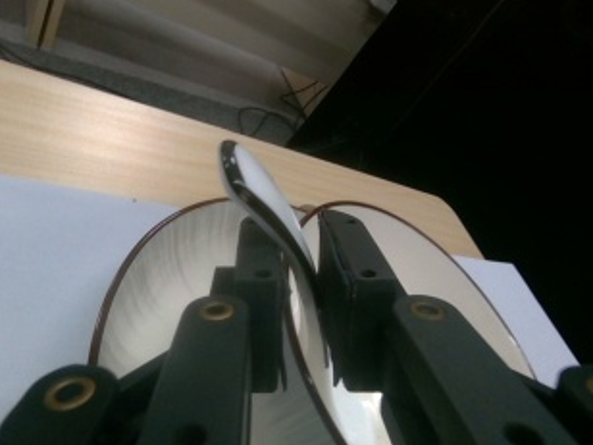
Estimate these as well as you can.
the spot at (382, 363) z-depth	8 centimeters
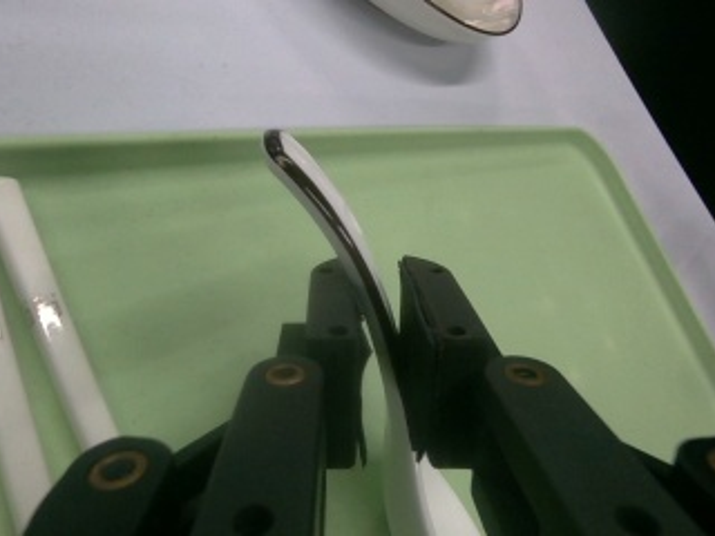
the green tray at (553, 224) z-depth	27 centimeters
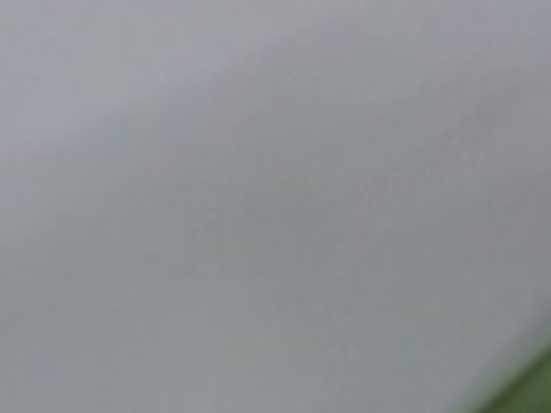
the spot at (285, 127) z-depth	33 centimeters
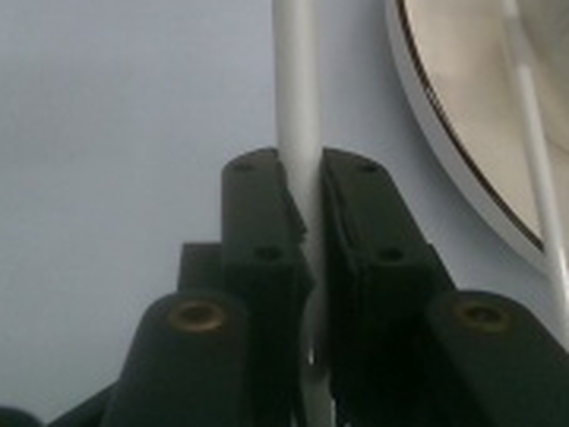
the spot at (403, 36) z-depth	19 centimeters
